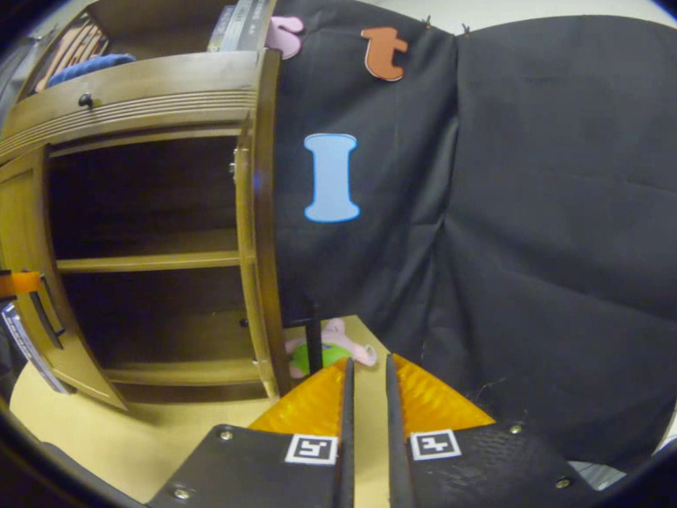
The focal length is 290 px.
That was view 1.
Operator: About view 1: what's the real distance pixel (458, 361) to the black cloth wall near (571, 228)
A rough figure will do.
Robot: 81 centimetres
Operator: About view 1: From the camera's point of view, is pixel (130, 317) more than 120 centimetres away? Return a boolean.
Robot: False
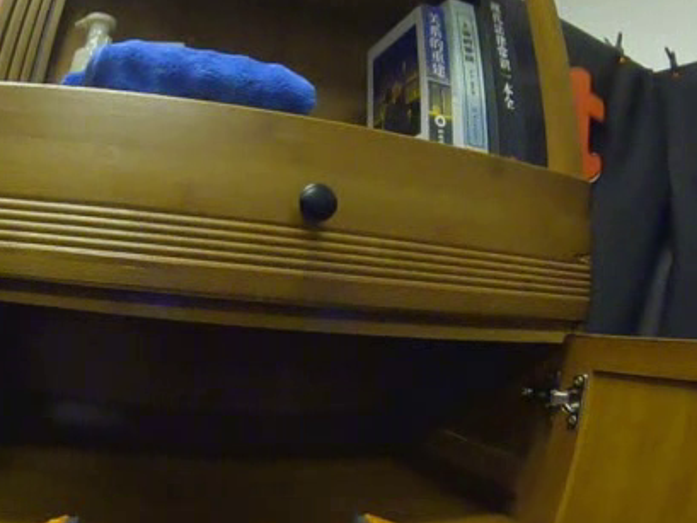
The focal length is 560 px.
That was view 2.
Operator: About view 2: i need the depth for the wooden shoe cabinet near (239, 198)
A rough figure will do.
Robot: 34 centimetres
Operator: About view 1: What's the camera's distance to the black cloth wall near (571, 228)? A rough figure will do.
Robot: 53 centimetres
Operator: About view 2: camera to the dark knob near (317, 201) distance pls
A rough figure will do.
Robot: 35 centimetres
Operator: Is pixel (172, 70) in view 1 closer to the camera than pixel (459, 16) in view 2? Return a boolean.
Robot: True
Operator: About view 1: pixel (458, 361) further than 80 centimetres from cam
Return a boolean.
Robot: True
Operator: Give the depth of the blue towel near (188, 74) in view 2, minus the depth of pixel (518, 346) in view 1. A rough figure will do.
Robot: -34 centimetres
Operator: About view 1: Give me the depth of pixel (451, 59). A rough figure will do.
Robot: 80 centimetres
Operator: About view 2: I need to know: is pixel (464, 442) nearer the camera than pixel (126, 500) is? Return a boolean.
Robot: False
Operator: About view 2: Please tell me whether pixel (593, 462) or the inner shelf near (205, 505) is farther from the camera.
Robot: The inner shelf near (205, 505)
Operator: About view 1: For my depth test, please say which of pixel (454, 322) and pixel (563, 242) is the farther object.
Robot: Pixel (454, 322)
